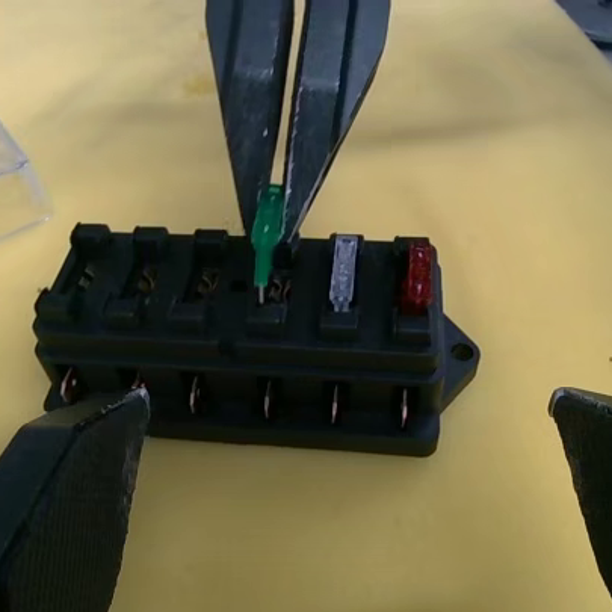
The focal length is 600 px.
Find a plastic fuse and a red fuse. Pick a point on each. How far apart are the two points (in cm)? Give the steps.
Plastic fuse: pixel (269, 241), depth ≈ 12.0 cm
Red fuse: pixel (414, 275), depth ≈ 12.4 cm
Gap in the image plane ≈ 3.1 cm
Depth gap = 12.4 - 12.0 = 0.4 cm
Distance = sqrt(gap in the image plane^2 + depth gap^2) = sqrt(3.1^2 + 0.4^2) = 3.1 cm
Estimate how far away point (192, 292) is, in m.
0.136
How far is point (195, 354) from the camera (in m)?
0.127
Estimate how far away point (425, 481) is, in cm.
12.9
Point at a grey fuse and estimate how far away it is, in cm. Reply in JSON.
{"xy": [345, 272], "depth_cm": 12.7}
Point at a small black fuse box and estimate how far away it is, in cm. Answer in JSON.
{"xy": [254, 345], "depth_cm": 12.2}
